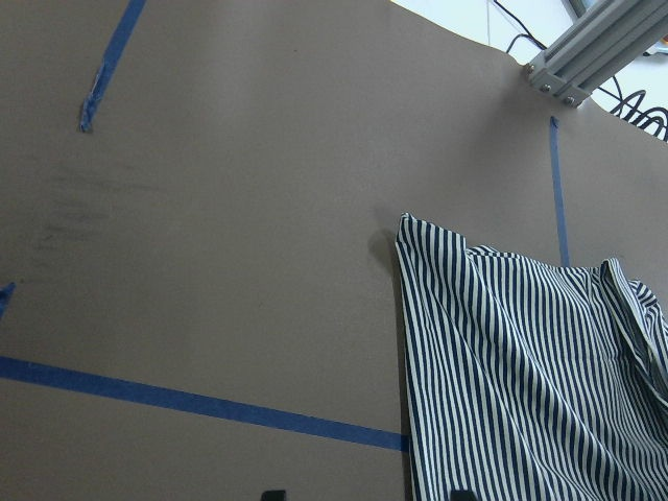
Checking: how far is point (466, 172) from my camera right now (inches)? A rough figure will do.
17 inches or so.
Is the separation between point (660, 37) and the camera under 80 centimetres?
yes
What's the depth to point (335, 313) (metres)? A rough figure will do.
I'd say 0.32 metres.
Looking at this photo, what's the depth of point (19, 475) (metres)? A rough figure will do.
About 0.23 metres from the camera.
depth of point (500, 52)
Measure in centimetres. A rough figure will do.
About 51 centimetres from the camera.
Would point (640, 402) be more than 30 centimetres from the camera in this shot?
yes
